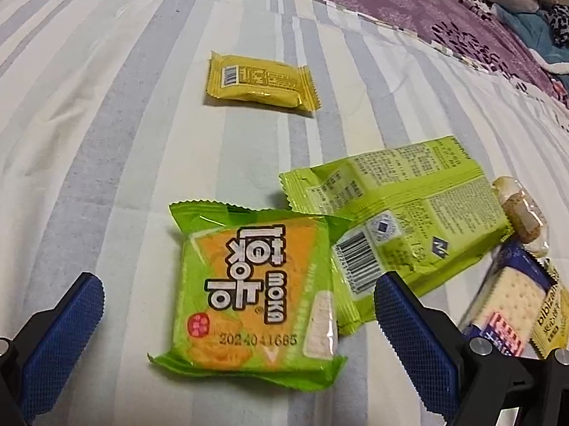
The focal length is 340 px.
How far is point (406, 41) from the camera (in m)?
0.481
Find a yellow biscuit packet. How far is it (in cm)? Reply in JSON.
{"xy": [238, 77], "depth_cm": 21.5}
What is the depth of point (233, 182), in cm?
17.8
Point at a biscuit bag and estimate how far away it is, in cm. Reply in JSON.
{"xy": [256, 298], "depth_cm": 11.4}
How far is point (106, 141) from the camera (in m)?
0.181
